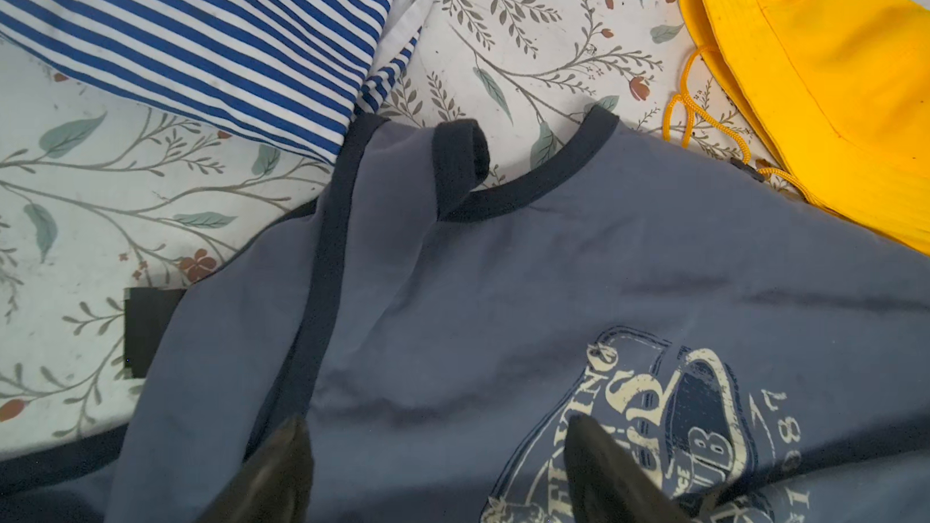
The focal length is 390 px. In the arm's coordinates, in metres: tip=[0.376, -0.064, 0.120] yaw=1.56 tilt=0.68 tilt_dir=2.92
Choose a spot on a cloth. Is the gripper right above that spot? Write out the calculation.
Cloth: at (794, 392)
Going straight down, the gripper lands at: (406, 367)
Gap right in the image ≈ 0.243 m
Gap up in the image ≈ -0.021 m
Image right, in the arm's axes = (cos(yaw), sin(yaw)) = (cos(1.56), sin(1.56)) = (0.011, 1.000)
Image up, in the arm's axes = (-sin(yaw), cos(yaw)) = (-1.000, 0.011)
Move = gap right × image right + gap up × image up = 0.243 × (0.011, 1.000) + (-0.021) × (-1.000, 0.011) = (0.024, 0.243) m
New position = tip + move = (0.376, -0.064) + (0.024, 0.243) = (0.400, 0.179) m
Length of the move = √(0.024² + 0.243²) = 0.244 m
Lined up (within 0.02 m)? 0.244 ≥ 0.02, so no
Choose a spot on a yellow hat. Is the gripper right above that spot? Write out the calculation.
Yellow hat: at (840, 67)
Going straight down, the gripper lands at: (406, 367)
Gap right in the image ≈ 0.290 m
Gap up in the image ≈ 0.175 m
Image right, in the arm's axes = (cos(yaw), sin(yaw)) = (cos(1.56), sin(1.56)) = (0.011, 1.000)
Image up, in the arm's axes = (-sin(yaw), cos(yaw)) = (-1.000, 0.011)
Move = gap right × image right + gap up × image up = 0.290 × (0.011, 1.000) + 0.175 × (-1.000, 0.011) = (-0.172, 0.292) m
New position = tip + move = (0.376, -0.064) + (-0.172, 0.292) = (0.204, 0.228) m
Length of the move = √((-0.172)² + 0.292²) = 0.339 m
Lined up (within 0.02 m)? 0.339 ≥ 0.02, so no
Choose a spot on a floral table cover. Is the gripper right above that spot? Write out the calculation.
Floral table cover: at (87, 196)
Going straight down, the gripper lands at: (406, 367)
Gap right in the image ≈ -0.159 m
Gap up in the image ≈ 0.081 m
Image right, in the arm's axes = (cos(yaw), sin(yaw)) = (cos(1.56), sin(1.56)) = (0.011, 1.000)
Image up, in the arm's axes = (-sin(yaw), cos(yaw)) = (-1.000, 0.011)
Move = gap right × image right + gap up × image up = -0.159 × (0.011, 1.000) + 0.081 × (-1.000, 0.011) = (-0.083, -0.158) m
New position = tip + move = (0.376, -0.064) + (-0.083, -0.158) = (0.293, -0.222) m
Length of the move = √((-0.083)² + (-0.158)²) = 0.178 m
Lined up (within 0.02 m)? 0.178 ≥ 0.02, so no
